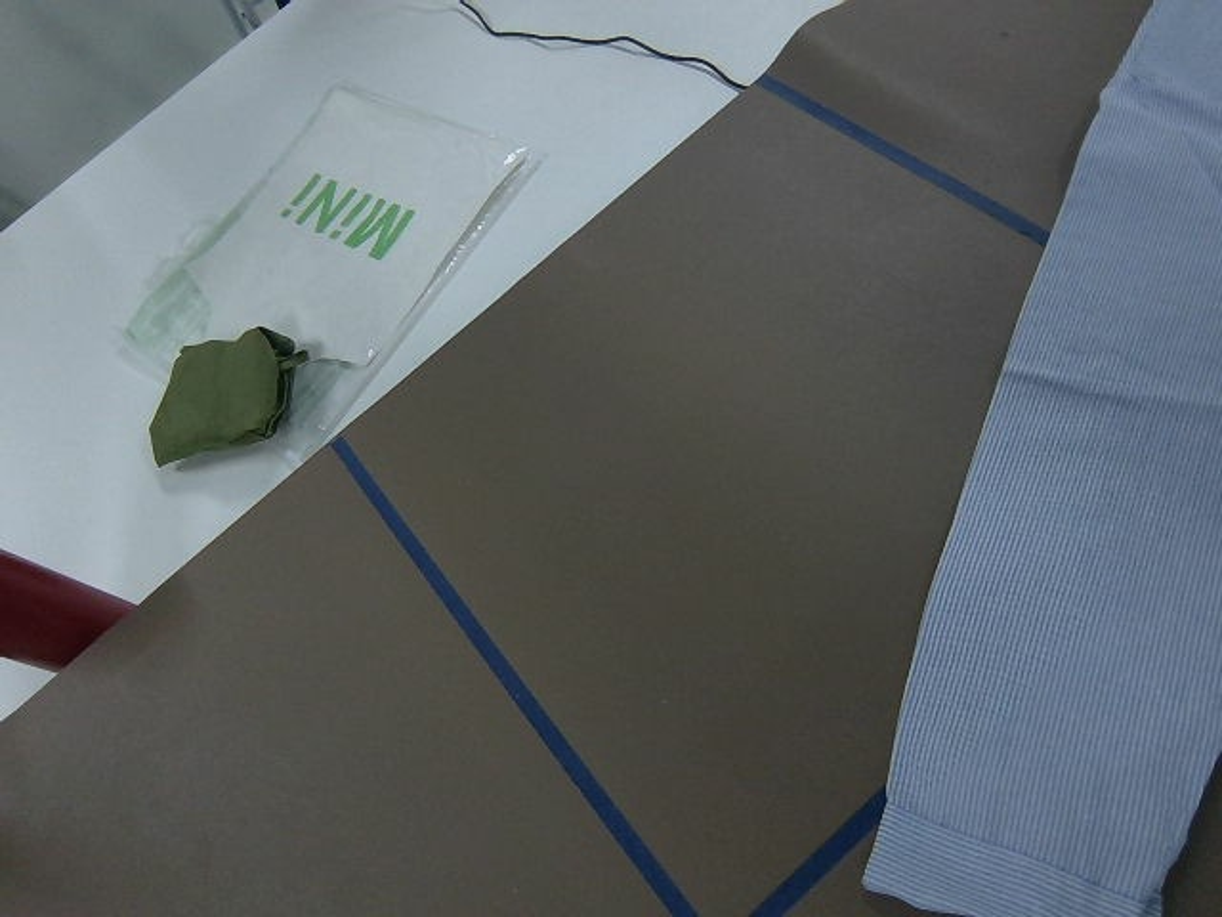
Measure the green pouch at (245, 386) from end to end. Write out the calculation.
Real size: about 12.2 cm
Edge pixels: (158, 409), (293, 375)
Apparent size = sqrt((293 - 158)^2 + (409 - 375)^2) = 139 px
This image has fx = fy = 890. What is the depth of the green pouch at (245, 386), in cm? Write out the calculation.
Distance from the camera = focal length * real size / apparent size = 890 * 12.2 / 139 = 78.1 cm
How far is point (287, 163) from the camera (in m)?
0.929
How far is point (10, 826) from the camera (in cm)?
54.6
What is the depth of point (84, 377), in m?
0.865
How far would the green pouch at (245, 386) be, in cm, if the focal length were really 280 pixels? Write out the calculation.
Distance from the camera = focal length * real size / apparent size = 280 * 12.2 / 139 = 24.6 cm
